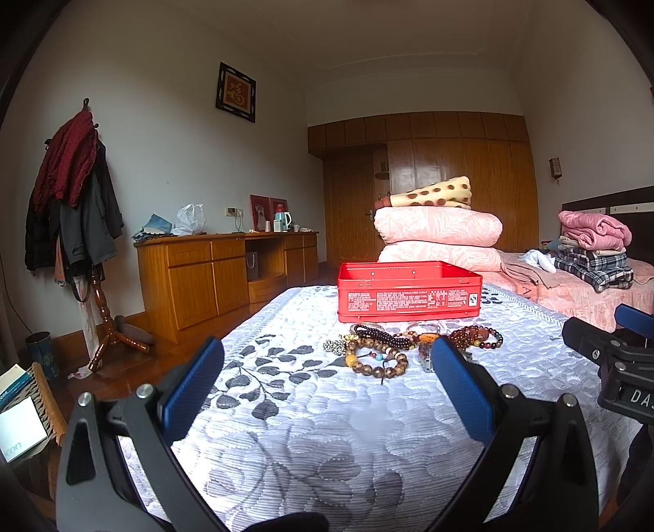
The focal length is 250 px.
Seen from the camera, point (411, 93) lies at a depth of 10.5 feet.
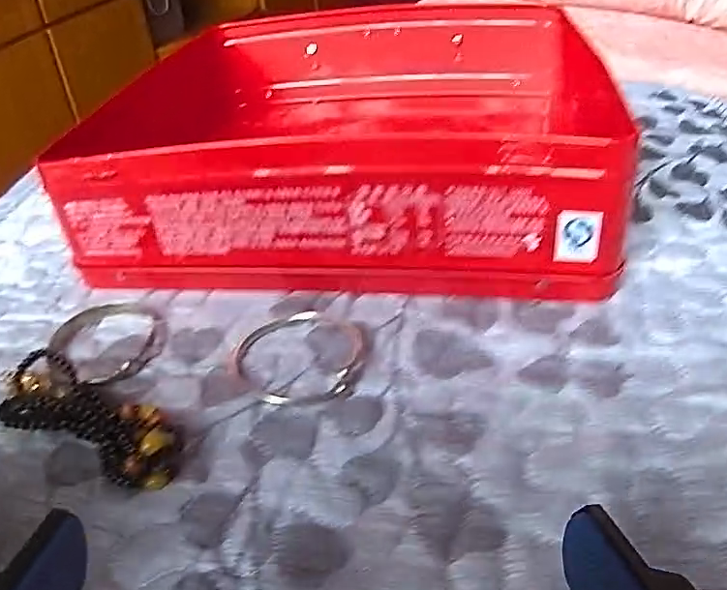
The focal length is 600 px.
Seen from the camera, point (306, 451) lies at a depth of 0.6 feet.
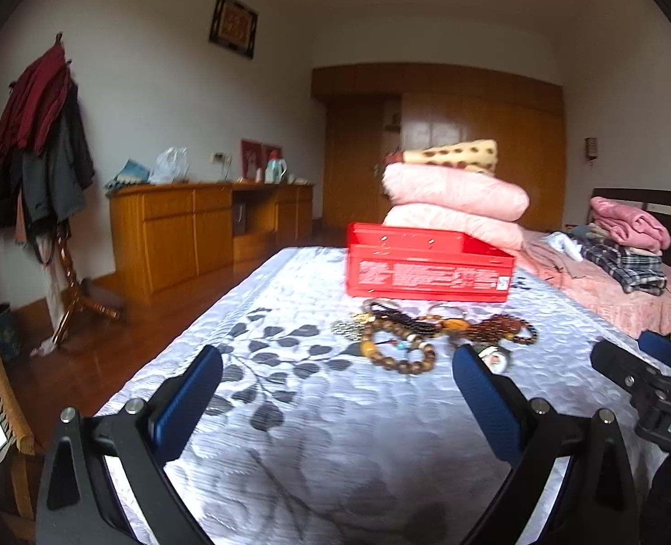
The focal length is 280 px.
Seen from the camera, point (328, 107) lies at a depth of 13.3 feet.
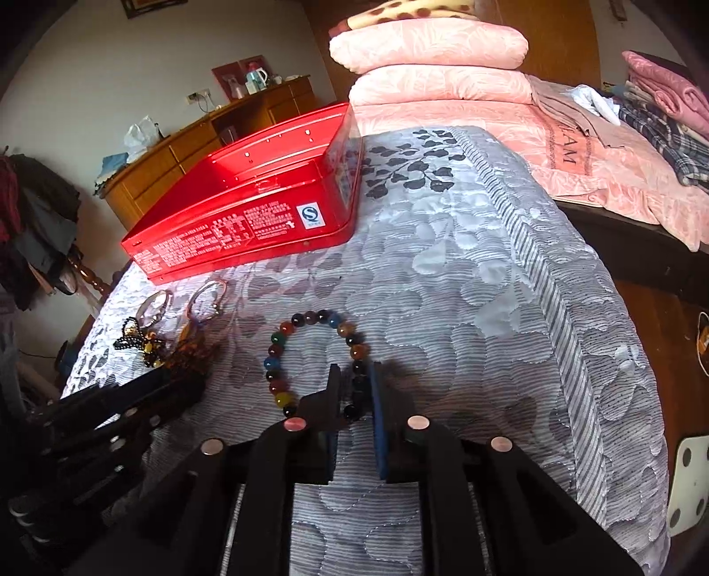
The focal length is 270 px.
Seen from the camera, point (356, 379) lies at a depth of 0.4 feet.
